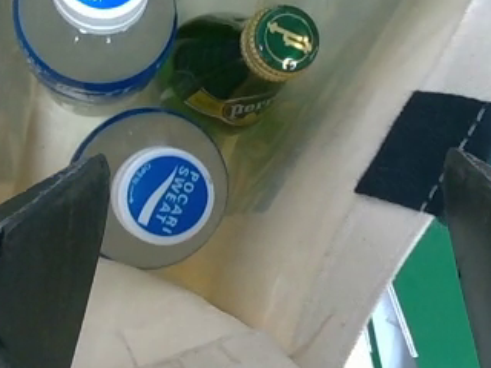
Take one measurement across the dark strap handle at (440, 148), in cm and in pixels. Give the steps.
Actual size ≈ 3.7 cm
Edge pixels: (405, 207), (471, 98)
Size in the image = √((471 − 405)² + (207 − 98)²) = 127 px
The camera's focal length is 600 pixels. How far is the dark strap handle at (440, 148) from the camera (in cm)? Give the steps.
Depth = focal length × actual size ÷ size in the image = 600 × 3.7 ÷ 127 = 17.5 cm
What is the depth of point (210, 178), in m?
0.194
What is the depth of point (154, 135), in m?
0.216
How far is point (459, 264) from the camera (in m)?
0.137
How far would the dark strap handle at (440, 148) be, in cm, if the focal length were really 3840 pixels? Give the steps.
Depth = focal length × actual size ÷ size in the image = 3840 × 3.7 ÷ 127 = 111.9 cm
